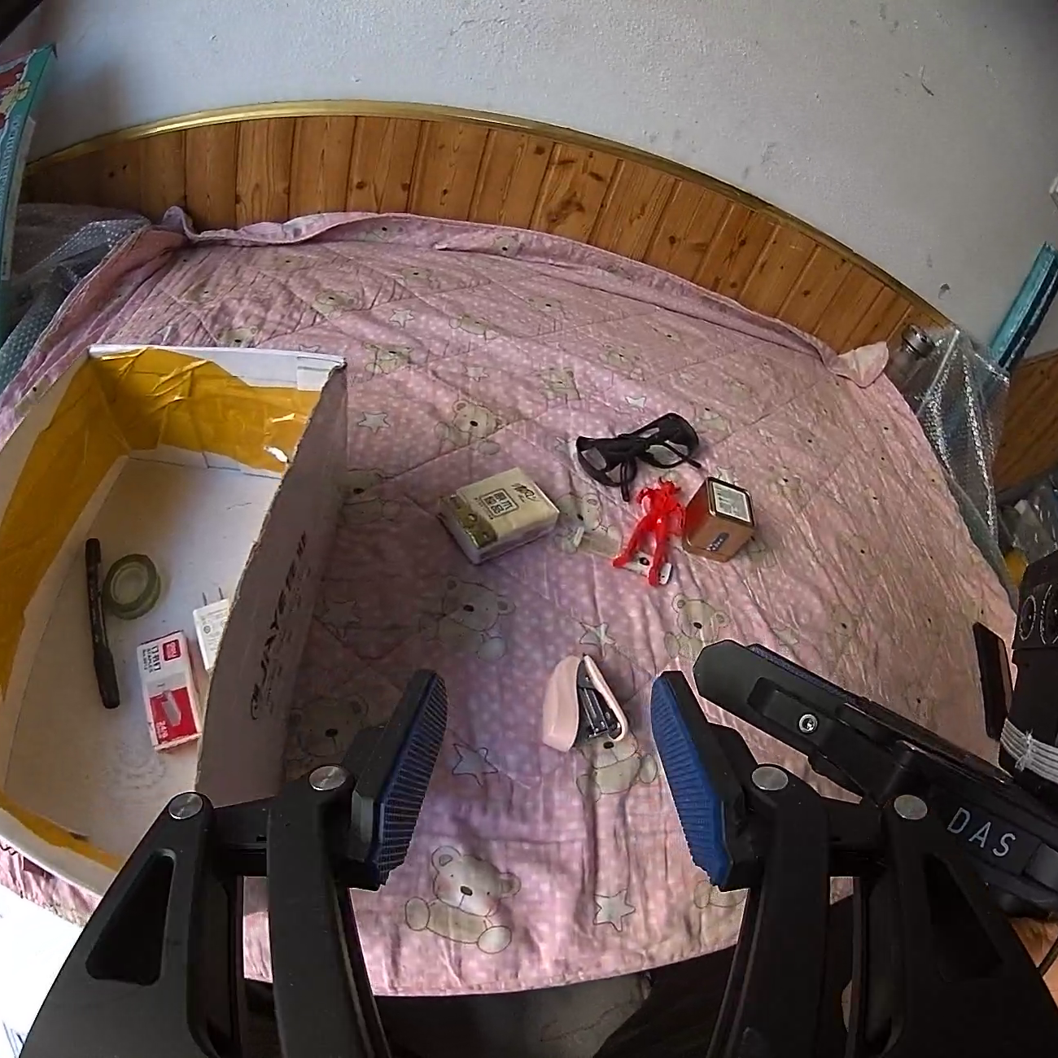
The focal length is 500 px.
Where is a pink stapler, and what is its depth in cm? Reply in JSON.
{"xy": [581, 710], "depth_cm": 30.2}
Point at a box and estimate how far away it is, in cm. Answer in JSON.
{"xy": [717, 519], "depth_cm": 39.4}
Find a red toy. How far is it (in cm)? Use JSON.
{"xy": [662, 512], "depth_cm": 42.5}
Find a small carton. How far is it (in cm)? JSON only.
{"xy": [161, 659], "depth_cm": 23.8}
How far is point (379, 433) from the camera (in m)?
0.410
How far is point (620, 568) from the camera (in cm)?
39.4
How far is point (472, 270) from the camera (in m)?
0.605
